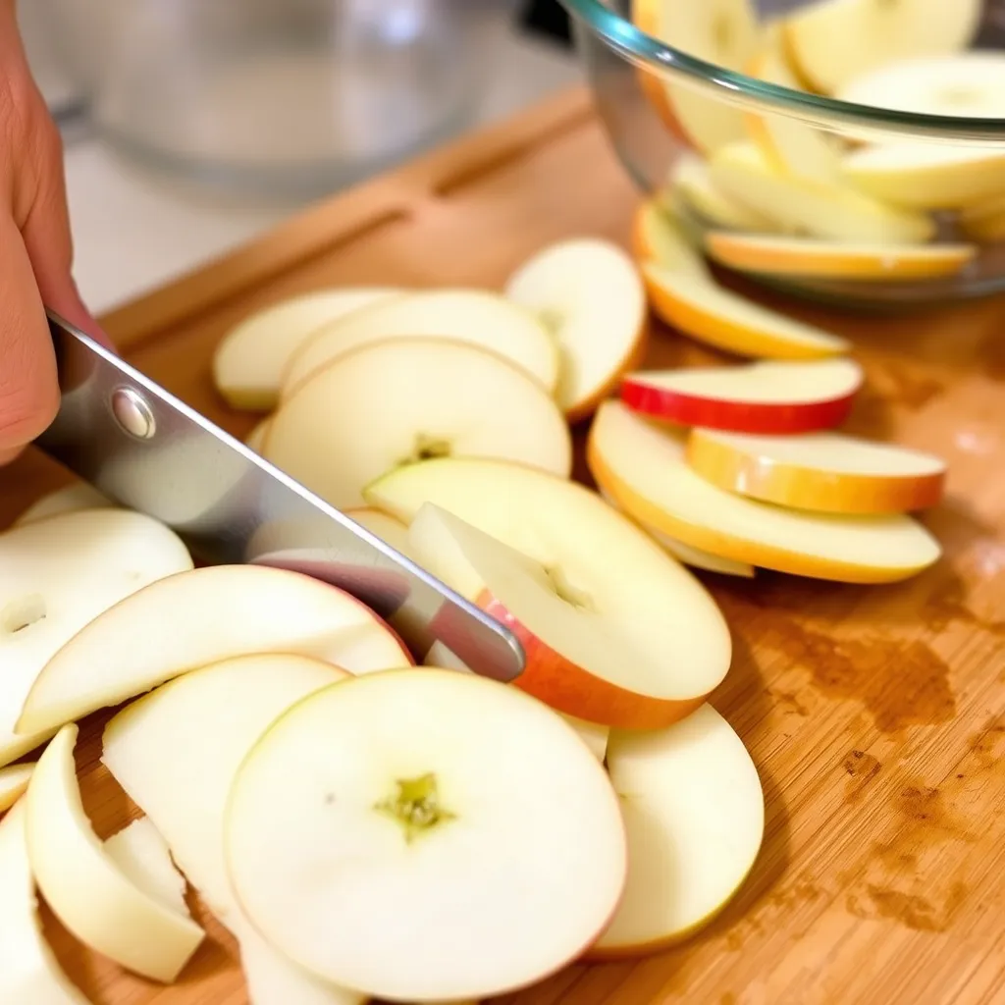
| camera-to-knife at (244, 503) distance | 350mm |
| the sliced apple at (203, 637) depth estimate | 337mm |
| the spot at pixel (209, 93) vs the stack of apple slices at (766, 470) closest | the stack of apple slices at (766, 470) |
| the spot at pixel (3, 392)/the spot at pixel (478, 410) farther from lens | the spot at pixel (478, 410) |
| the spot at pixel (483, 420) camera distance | 389mm |
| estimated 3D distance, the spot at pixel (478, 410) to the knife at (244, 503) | 64mm |
